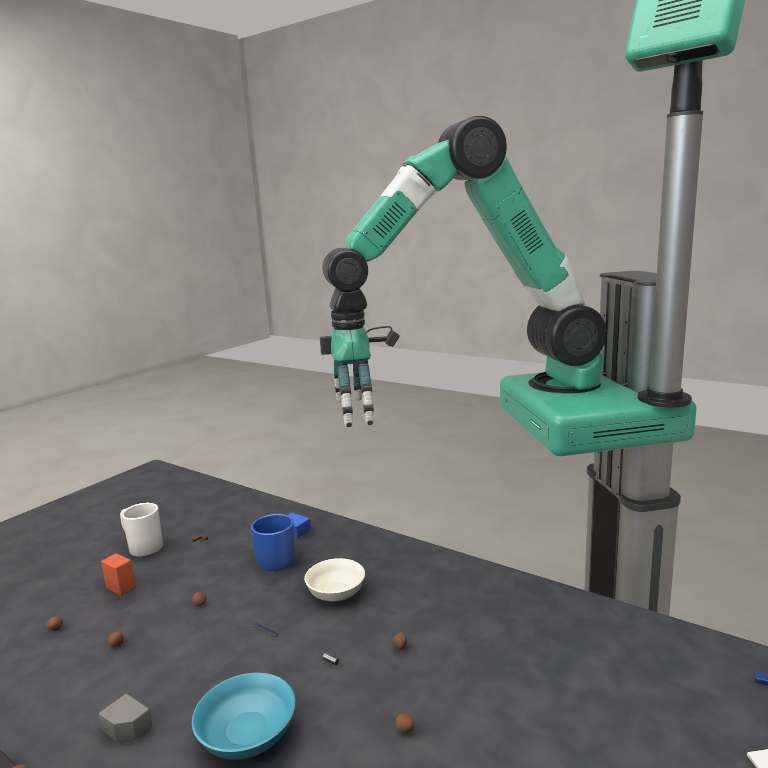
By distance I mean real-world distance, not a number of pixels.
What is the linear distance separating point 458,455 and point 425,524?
0.784 m

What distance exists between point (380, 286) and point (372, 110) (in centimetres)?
155.9

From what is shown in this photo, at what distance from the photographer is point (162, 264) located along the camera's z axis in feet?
18.777

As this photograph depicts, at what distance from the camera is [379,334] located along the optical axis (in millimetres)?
6162

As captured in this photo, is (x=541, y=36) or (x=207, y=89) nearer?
(x=541, y=36)

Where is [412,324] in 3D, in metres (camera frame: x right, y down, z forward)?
(0.268, -0.560, 5.905)

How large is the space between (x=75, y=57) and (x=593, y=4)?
3.889 meters

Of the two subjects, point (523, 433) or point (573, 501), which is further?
point (523, 433)

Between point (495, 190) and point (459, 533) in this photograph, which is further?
point (459, 533)

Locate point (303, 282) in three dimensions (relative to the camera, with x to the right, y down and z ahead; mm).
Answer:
(-843, -1063, 6567)

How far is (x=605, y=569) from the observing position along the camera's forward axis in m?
1.379

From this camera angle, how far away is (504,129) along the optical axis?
492.3cm

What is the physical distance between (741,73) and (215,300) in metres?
4.701

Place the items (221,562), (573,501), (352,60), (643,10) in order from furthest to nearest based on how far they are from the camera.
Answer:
(352,60) → (573,501) → (221,562) → (643,10)

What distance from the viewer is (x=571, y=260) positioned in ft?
16.021

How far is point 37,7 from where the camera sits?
4.616 metres

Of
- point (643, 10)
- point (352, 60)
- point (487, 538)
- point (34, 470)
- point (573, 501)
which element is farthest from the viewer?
point (352, 60)

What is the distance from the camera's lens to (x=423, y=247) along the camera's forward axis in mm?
5621

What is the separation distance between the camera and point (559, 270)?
1141mm

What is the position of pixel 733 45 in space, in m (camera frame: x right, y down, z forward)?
(0.502, -0.486, 0.900)

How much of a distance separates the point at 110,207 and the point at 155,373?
1.456m

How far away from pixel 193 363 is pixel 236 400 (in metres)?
1.455

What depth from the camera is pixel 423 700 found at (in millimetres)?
809
